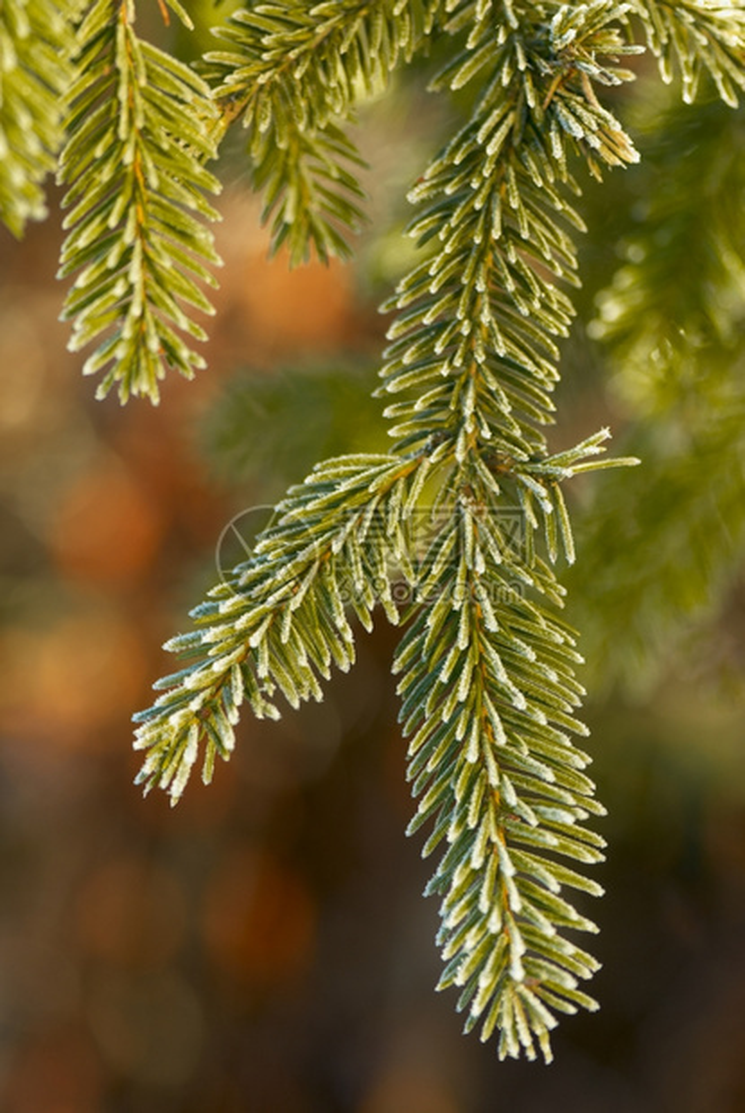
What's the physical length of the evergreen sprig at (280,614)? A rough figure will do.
I'd say 3 inches.
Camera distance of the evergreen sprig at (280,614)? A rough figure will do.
I'd estimate 12 inches.
